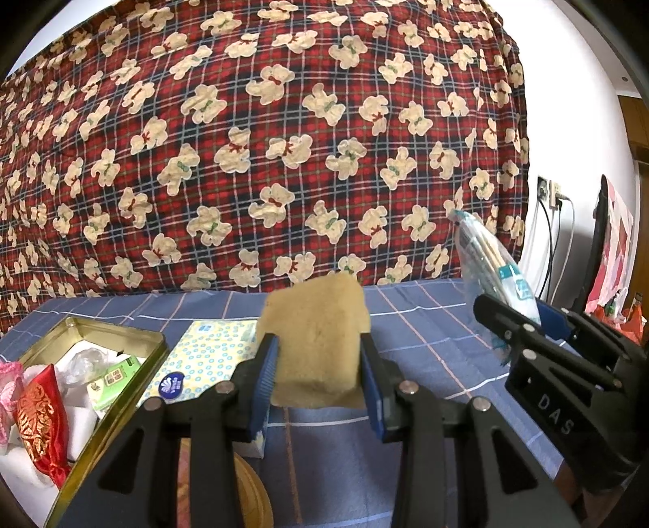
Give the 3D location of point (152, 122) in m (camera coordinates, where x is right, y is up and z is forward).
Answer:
(-0.272, 0.255, 0.282)

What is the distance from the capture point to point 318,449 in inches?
6.25

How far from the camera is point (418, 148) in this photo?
39.6 centimetres

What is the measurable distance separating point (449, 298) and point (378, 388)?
40.3 cm

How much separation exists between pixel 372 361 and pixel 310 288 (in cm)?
5.5

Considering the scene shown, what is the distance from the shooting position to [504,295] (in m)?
0.119

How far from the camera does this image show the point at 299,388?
10.3 cm

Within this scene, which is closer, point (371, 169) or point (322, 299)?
point (322, 299)

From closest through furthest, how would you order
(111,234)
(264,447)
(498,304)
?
(498,304), (264,447), (111,234)

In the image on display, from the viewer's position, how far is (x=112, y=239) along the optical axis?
0.337 m

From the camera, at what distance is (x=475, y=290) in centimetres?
14.1

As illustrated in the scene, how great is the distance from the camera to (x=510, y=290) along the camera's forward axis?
0.117 metres

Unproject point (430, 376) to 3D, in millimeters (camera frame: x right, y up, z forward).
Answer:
(122, -106, 233)

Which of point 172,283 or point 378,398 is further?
point 172,283

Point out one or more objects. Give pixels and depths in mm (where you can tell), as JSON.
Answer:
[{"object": "tissue pack", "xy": [207, 362], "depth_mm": 176}, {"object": "tan sponge", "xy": [319, 337], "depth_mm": 109}, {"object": "gold tin", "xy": [134, 337], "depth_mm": 214}, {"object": "round gold lid", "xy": [252, 496]}, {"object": "swab bag", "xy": [491, 264], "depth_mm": 131}, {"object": "red bear-print blanket", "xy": [264, 142], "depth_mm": 343}]

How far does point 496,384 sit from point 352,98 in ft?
1.535

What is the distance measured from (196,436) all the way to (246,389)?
2.7cm

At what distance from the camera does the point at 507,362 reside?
0.345 feet
